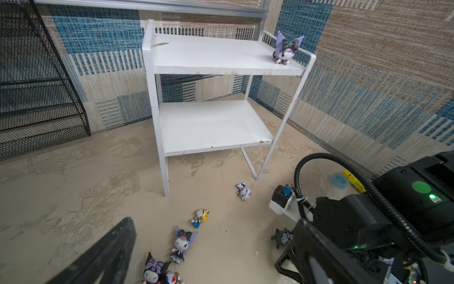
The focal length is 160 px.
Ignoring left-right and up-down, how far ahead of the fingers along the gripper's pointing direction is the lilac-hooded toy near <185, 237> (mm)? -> 162 mm
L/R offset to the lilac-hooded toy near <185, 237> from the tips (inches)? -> Left: 2.7 in
